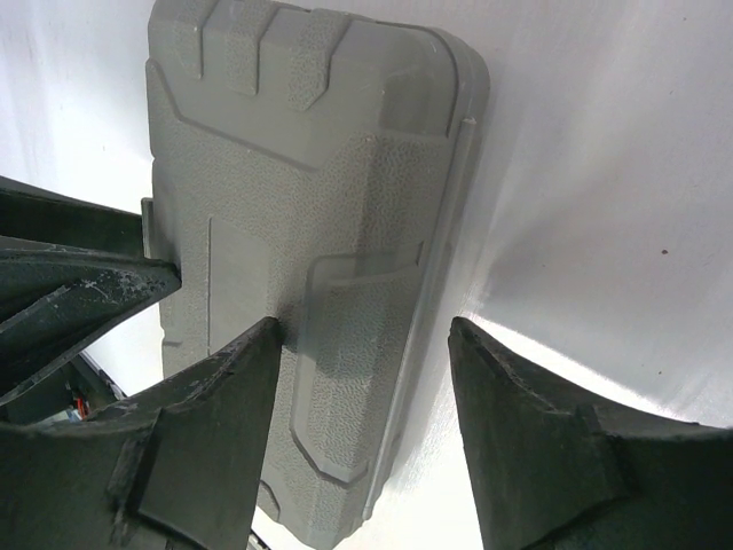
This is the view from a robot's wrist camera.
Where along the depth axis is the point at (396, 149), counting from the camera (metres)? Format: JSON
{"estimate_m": 0.108}
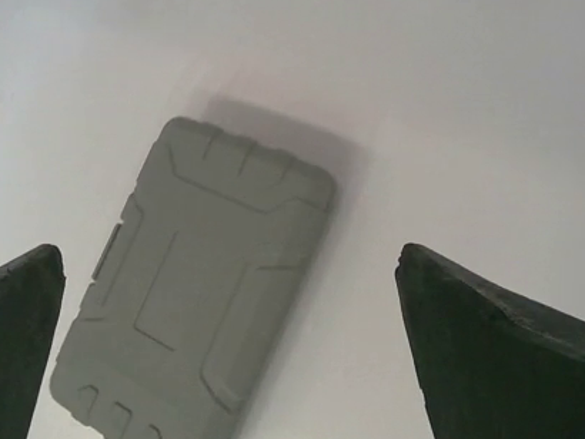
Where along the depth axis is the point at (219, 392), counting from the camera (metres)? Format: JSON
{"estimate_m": 0.311}
